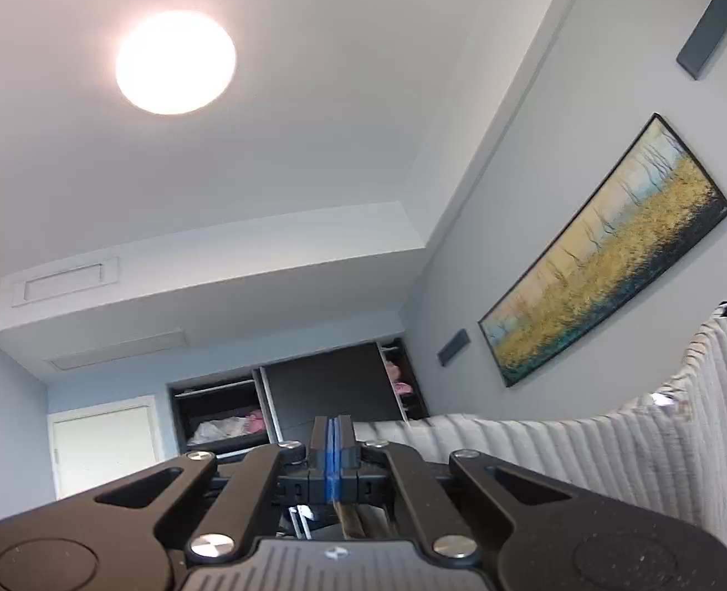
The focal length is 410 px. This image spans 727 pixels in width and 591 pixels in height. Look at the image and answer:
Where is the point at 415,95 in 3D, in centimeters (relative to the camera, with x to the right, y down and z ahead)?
(26.7, -99.5, 186.3)

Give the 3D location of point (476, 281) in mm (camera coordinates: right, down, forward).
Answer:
(596, -75, 2109)

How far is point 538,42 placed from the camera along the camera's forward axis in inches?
52.63

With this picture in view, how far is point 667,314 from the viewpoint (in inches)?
41.66

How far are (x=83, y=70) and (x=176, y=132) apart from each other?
52.7 centimetres

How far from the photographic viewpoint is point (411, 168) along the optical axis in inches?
90.65

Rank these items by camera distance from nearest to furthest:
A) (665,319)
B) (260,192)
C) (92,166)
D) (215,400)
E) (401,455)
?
1. (401,455)
2. (665,319)
3. (92,166)
4. (260,192)
5. (215,400)

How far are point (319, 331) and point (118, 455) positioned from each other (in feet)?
5.114

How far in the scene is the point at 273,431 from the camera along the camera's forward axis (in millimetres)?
2408

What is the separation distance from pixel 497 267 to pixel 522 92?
84.5cm

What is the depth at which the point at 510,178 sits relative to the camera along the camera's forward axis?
5.748 feet

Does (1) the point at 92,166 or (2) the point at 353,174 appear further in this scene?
(2) the point at 353,174

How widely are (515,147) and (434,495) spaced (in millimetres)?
1885

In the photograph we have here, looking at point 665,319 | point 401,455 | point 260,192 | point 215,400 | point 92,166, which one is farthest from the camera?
point 215,400

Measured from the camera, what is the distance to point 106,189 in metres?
1.585

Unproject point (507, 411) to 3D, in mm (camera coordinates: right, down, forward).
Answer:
(735, 576, 1937)

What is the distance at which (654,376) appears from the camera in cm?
111.7

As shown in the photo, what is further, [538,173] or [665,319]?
[538,173]

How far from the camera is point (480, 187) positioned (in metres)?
1.968

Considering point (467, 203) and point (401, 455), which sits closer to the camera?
point (401, 455)

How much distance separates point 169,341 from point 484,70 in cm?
222.3

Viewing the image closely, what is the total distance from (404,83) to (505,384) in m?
1.543

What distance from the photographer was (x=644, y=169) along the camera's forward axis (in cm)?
105.6
